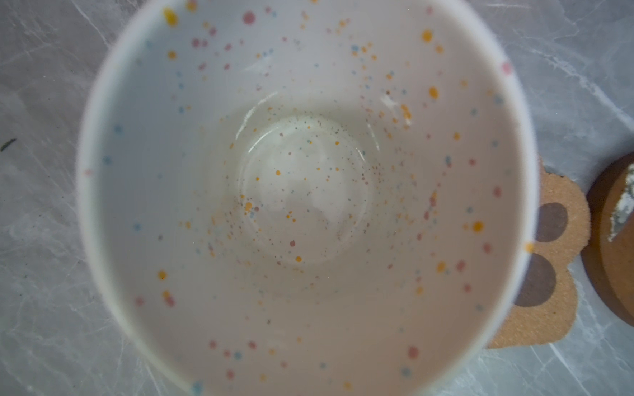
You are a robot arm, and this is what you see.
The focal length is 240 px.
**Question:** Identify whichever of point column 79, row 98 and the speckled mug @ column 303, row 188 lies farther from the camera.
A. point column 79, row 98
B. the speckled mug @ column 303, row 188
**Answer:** A

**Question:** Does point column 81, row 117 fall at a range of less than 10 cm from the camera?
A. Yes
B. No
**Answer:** B

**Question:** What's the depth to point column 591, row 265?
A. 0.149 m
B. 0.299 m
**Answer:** A

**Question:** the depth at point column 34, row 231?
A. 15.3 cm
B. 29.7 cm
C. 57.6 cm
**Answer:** A

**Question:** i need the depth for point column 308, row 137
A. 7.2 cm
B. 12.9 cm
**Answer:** B

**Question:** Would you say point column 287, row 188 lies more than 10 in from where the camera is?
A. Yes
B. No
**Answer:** B

